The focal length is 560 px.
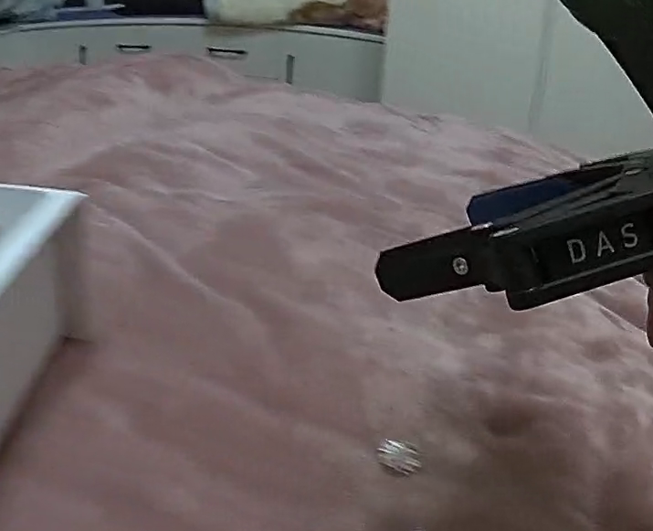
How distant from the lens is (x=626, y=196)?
14.0 cm

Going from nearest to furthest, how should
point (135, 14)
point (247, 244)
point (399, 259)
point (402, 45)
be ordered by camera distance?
1. point (399, 259)
2. point (247, 244)
3. point (402, 45)
4. point (135, 14)

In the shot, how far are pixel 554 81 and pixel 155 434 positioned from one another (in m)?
1.34

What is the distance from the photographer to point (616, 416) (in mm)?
328

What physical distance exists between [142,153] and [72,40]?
1707 mm

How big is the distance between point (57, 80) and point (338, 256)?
0.56 metres

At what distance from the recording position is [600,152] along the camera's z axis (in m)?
1.32

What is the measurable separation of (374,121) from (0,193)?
622mm

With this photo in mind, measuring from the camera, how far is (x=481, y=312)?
1.360 ft

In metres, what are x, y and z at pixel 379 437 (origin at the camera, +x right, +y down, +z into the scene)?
(0.031, 0.091, 0.293)

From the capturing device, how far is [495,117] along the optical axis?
1.35 metres

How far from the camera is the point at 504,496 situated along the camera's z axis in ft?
0.89

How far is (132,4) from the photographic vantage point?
1.87 meters

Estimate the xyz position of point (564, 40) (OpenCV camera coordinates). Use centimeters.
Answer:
(61.2, -57.2, 122.9)

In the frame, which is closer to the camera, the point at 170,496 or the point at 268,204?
the point at 170,496

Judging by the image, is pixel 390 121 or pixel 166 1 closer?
pixel 390 121

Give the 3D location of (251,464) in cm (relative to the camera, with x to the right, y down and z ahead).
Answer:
(-3.5, 9.7, 25.9)

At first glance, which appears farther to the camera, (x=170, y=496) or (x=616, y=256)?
(x=170, y=496)

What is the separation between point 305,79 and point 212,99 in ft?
3.36

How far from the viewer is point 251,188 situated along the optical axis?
53.3 cm

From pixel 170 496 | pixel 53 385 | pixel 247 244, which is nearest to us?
pixel 170 496

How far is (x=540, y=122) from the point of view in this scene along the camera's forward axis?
1.33m

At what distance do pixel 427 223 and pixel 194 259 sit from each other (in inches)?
9.17
